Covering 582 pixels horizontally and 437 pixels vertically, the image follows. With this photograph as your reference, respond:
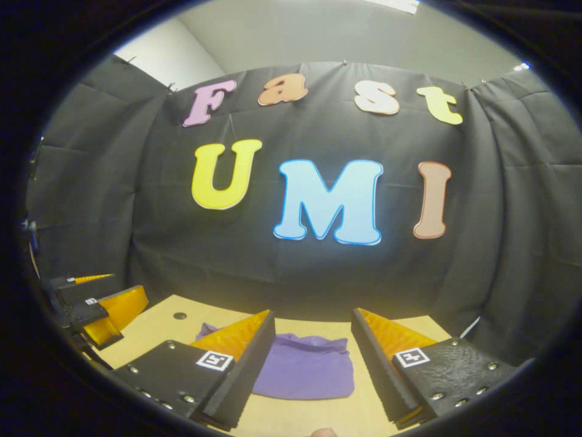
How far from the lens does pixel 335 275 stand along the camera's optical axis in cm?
58.2

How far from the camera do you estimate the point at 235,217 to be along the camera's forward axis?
26.12 inches

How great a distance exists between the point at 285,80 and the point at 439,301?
1.238 metres

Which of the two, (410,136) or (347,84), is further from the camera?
(347,84)

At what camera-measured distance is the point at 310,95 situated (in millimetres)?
639

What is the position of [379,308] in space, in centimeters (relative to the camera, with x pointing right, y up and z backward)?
(30.3, -35.9, -56.2)

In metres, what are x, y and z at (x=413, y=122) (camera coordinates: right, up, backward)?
(0.447, 0.421, -0.543)

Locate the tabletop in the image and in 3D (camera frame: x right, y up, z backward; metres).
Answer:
(167, 321), at (-0.445, -0.393, -0.481)

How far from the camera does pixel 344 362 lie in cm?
35.3

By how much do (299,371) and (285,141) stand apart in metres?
0.790

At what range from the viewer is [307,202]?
0.609 m

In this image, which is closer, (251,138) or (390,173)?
(390,173)

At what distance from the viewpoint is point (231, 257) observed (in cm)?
66.1

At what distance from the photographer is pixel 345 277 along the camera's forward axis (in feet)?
1.892

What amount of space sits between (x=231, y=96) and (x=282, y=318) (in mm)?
1067

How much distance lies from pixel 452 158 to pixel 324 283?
27.54 inches

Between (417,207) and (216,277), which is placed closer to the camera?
(417,207)

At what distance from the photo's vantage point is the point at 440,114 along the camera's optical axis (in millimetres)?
514
